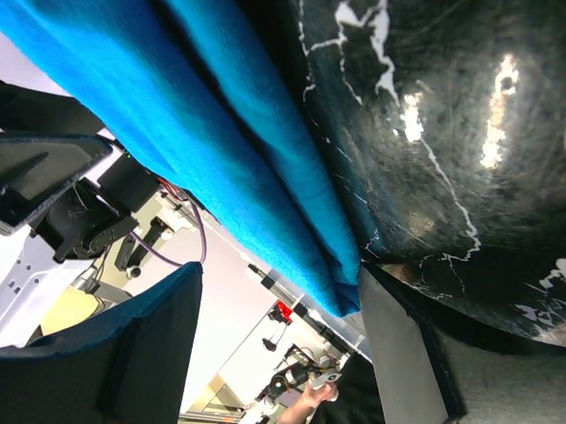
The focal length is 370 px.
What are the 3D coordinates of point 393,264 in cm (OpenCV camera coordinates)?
(3.7, 1.8, 12.5)

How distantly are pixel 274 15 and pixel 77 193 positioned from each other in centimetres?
43.7

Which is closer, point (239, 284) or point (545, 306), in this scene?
point (545, 306)

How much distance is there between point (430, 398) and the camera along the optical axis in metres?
0.077

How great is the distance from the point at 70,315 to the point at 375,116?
1029mm

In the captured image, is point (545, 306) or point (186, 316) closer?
point (545, 306)

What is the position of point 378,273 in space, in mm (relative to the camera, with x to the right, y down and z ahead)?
(32, 21, 126)

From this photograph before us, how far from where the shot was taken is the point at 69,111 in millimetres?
279

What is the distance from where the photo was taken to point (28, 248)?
0.434 metres

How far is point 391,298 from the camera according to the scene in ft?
0.340

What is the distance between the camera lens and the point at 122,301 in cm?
98.2

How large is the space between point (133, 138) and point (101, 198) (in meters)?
0.320

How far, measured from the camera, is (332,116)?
75 millimetres

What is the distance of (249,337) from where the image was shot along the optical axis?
107.04 inches

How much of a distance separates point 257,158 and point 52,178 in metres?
0.212

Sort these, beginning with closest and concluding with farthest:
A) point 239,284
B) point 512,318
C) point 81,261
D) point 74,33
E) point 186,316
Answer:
point 74,33 < point 512,318 < point 186,316 < point 81,261 < point 239,284

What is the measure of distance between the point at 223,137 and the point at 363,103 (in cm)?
3.2

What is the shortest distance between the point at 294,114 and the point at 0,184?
0.239 m

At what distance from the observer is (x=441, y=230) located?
0.266 feet

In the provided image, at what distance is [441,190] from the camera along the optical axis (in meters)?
0.069

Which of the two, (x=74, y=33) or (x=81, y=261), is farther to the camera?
(x=81, y=261)

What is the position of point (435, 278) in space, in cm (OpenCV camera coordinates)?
(4.5, 1.9, 10.8)

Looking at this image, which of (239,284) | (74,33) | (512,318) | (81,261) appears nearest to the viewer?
(74,33)
